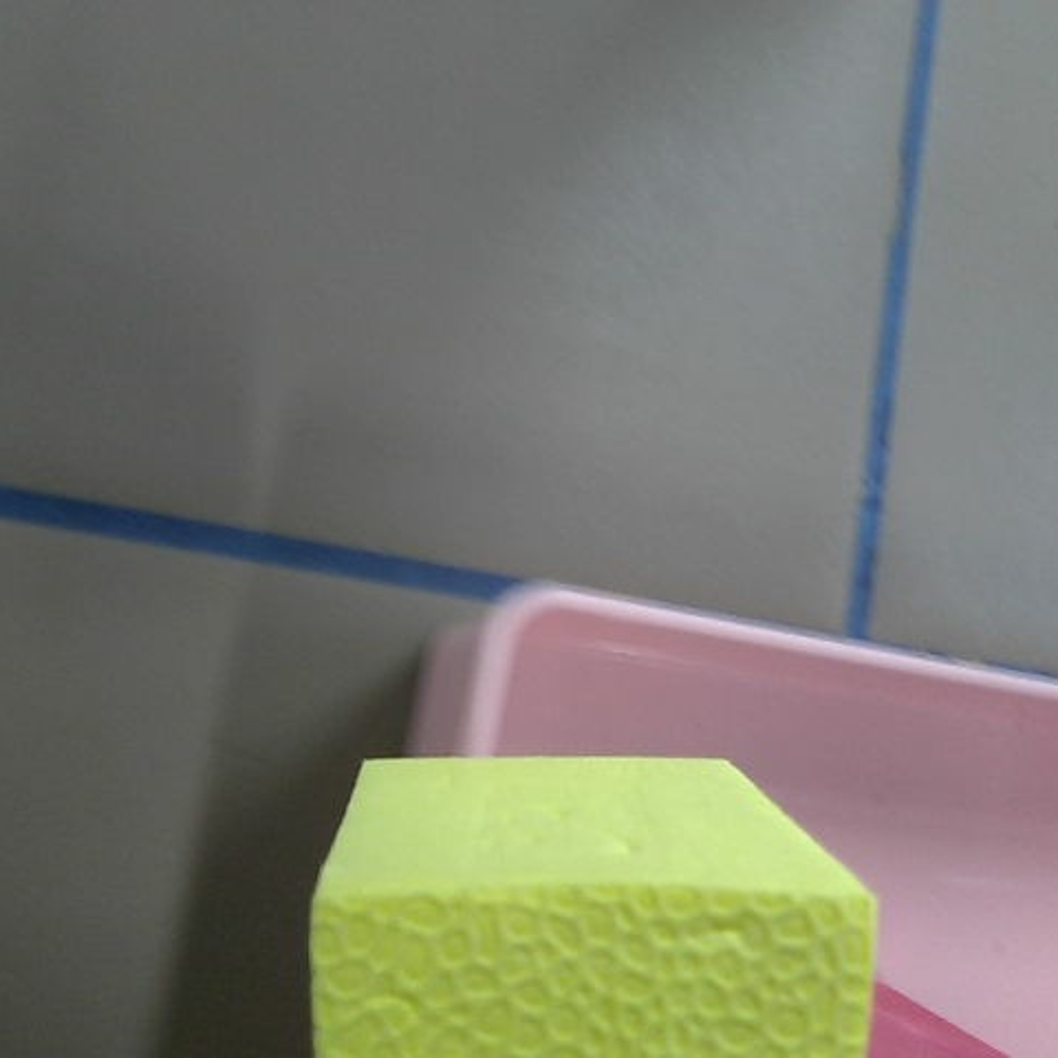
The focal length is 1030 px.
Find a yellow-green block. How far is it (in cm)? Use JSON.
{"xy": [516, 904], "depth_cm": 10.4}
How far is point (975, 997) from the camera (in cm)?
38.1
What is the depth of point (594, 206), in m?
0.36
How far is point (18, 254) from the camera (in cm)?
31.1
